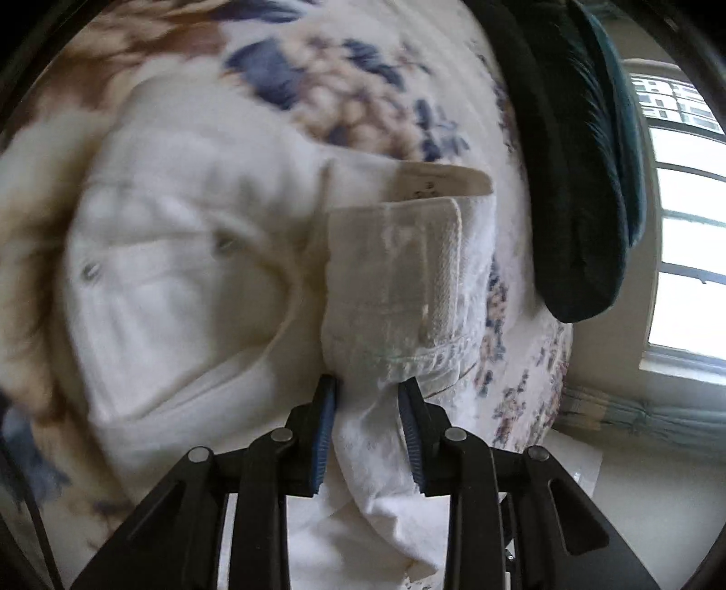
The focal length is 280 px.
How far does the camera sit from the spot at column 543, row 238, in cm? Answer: about 43.7 centimeters
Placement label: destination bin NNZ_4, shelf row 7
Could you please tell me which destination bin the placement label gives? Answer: NNZ_4
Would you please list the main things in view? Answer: White denim garment, floral fabric, dark teal cushions, window, curtain, black gripper jaws
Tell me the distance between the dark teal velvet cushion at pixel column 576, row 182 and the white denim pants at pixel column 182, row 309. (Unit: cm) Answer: about 57.3 centimeters
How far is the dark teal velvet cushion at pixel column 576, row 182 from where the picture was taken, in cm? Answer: about 35.7 centimeters
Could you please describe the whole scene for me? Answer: A white denim garment lies on a surface covered in floral-patterned fabric, with the two black jaws of a gripper reaching in from the bottom of the view. Dark teal cushions are at the upper right, near a bright window with a curtain beside it. The room appears turned on its side because of the camera's angle.
